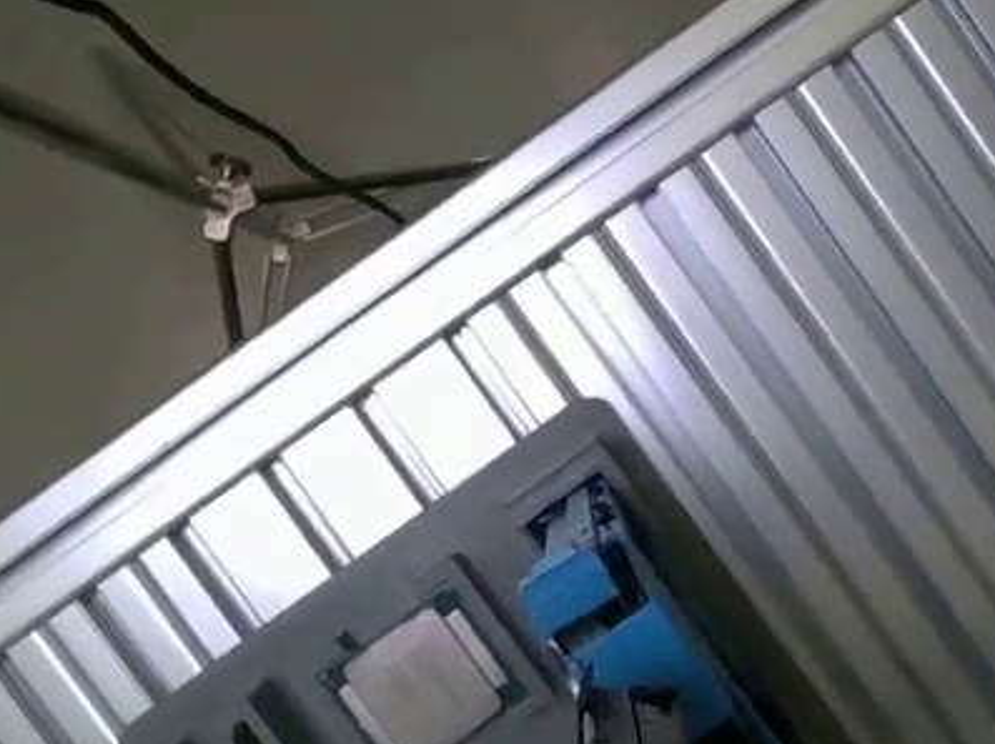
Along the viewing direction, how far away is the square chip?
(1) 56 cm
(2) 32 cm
(2)
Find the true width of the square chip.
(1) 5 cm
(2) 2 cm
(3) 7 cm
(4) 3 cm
(1)
